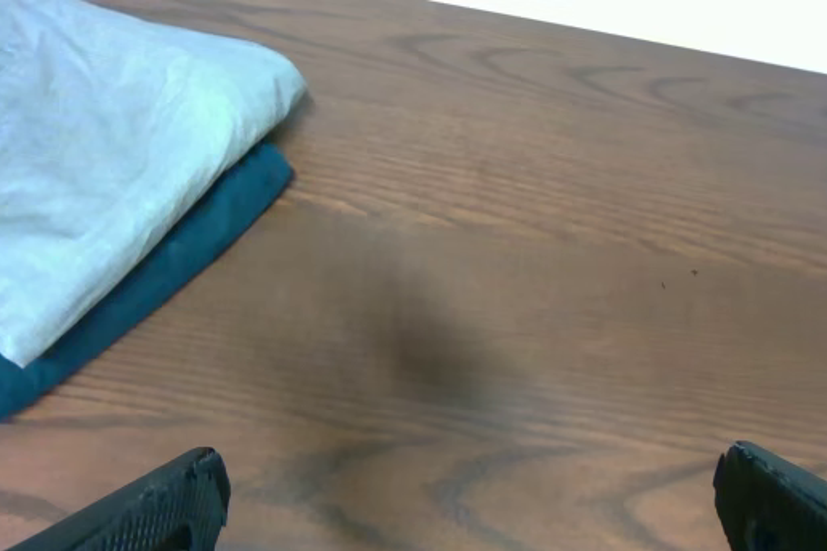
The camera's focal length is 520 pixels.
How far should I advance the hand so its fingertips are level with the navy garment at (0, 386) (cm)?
16.0 cm
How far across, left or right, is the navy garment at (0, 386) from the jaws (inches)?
left 10.3 in
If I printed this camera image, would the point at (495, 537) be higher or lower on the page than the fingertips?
lower
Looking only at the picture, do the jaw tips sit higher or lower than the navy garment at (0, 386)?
lower
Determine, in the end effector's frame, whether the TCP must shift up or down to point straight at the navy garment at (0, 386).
down
